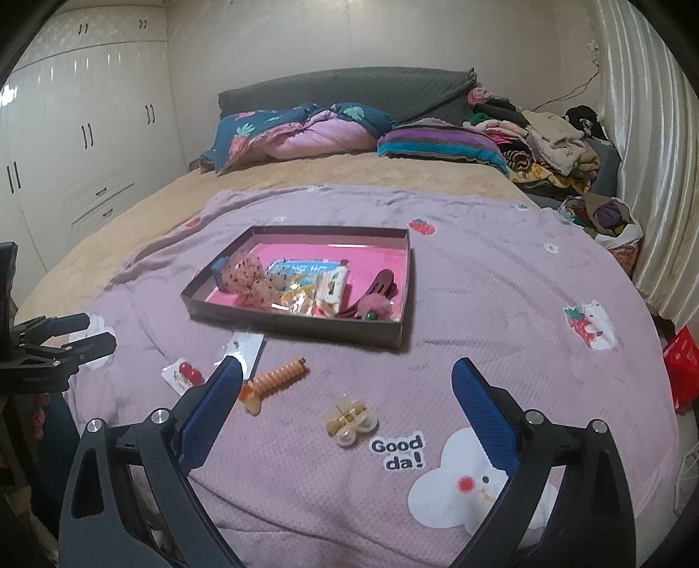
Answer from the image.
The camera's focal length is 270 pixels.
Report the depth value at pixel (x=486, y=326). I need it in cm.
29 centimeters

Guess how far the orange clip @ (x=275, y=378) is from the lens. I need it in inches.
10 inches

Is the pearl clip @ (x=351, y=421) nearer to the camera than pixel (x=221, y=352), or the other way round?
the pearl clip @ (x=351, y=421)

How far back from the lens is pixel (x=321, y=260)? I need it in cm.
44 centimeters

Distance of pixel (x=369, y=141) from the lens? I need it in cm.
126 centimeters

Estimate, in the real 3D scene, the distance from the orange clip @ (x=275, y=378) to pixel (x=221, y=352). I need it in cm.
9 centimeters

